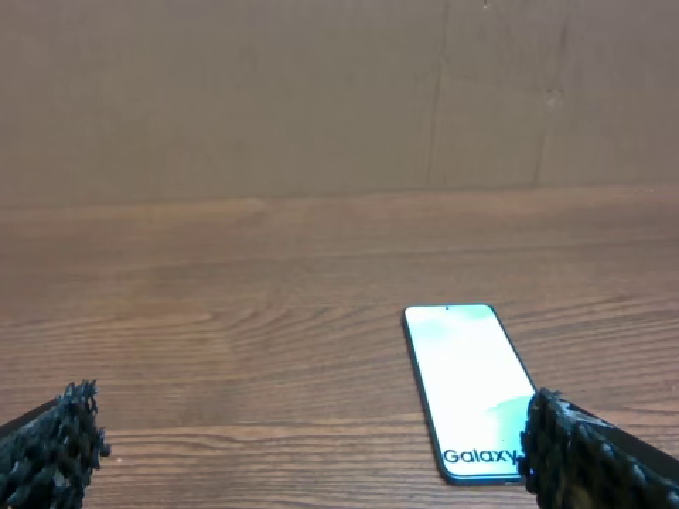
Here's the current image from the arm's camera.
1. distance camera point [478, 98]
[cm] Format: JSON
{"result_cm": 57.5}
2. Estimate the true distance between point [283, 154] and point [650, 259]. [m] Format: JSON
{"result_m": 0.418}
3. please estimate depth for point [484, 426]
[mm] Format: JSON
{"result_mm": 283}
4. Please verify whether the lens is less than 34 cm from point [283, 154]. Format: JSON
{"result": false}
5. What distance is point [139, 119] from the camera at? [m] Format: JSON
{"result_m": 0.549}
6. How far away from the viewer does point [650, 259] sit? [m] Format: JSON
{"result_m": 0.465}
